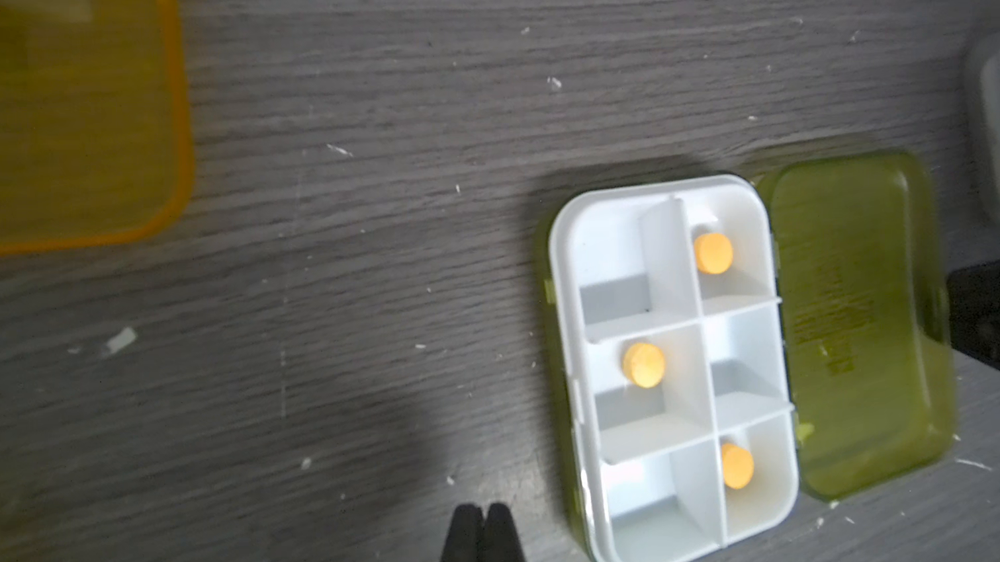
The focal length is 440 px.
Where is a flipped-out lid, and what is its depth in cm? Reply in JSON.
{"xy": [852, 207], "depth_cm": 15.1}
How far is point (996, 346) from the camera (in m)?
0.136
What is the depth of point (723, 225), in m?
0.127
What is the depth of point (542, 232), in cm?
12.1
